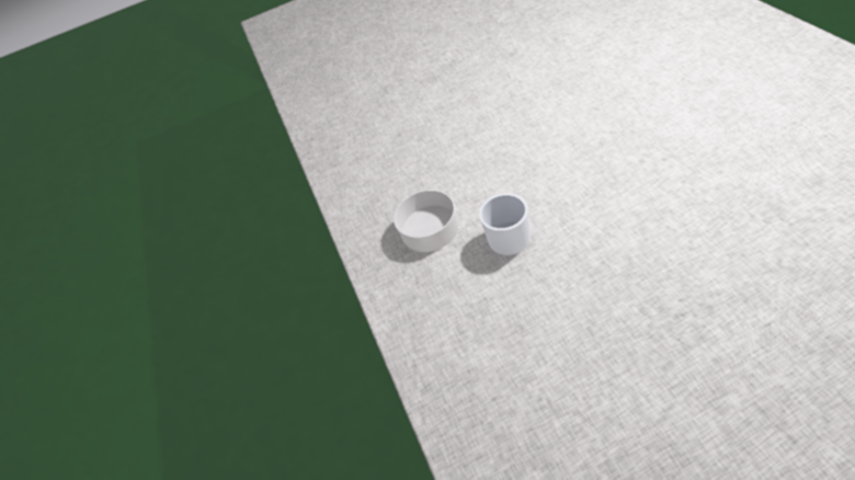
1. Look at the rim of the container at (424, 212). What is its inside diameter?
approximately 10.8 centimeters
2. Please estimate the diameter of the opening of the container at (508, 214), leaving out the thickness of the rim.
approximately 7.4 centimeters
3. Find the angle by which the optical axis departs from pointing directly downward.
approximately 42 deg
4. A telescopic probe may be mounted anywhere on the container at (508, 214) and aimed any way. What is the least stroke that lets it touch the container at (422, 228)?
approximately 5.6 centimeters
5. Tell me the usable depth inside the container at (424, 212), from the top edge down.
approximately 4.1 centimeters
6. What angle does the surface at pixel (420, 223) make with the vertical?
approximately 90 deg
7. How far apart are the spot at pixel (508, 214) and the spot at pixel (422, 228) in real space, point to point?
approximately 16.3 centimeters
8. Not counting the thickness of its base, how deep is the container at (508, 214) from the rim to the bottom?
approximately 6.9 centimeters
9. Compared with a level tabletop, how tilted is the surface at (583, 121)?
approximately 0 deg
